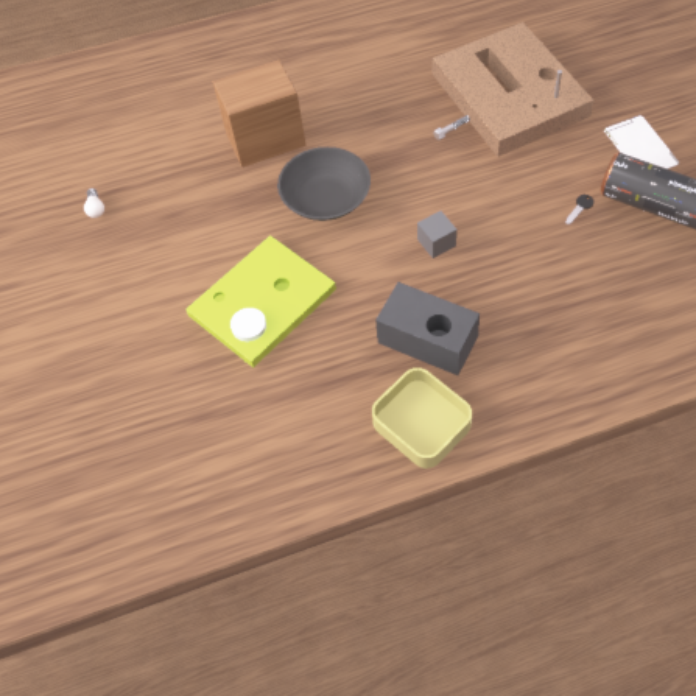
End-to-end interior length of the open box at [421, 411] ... 77 millimetres
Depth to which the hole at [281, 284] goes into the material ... 9 millimetres
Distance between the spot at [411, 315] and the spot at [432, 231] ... 120 millimetres
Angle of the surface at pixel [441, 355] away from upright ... 1 degree
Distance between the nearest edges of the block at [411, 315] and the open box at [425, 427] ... 19 millimetres
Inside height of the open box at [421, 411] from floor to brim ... 22 millimetres
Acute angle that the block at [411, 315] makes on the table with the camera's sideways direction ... 28 degrees
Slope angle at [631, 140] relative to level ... 0 degrees
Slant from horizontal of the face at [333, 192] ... 0 degrees
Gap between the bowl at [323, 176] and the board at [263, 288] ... 37 millimetres
